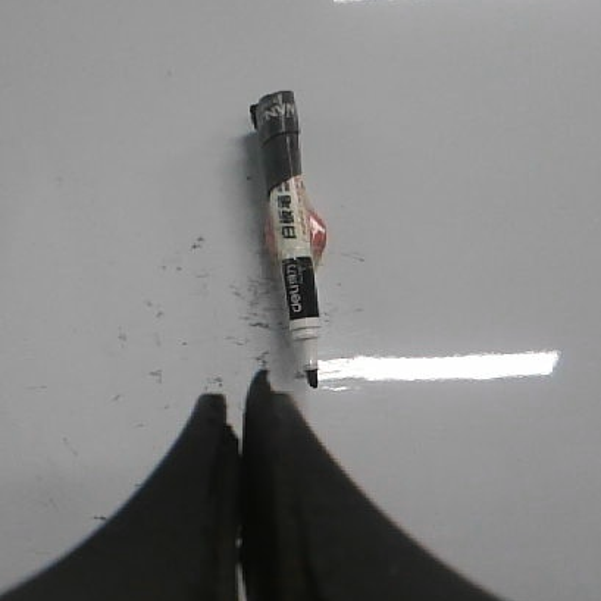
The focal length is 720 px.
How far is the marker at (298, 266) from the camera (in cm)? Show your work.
Physical size ≈ 13.1 cm
Endpoints: (270, 94), (317, 374)
Size in the image = sqrt((317 - 270)^2 + (374 - 94)^2) = 284 px
Depth = focal length * physical size / size in the image = 720 * 13.1 / 284 = 33.2 cm
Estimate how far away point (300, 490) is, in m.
0.09
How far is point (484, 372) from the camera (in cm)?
34.0
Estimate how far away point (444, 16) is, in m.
0.37
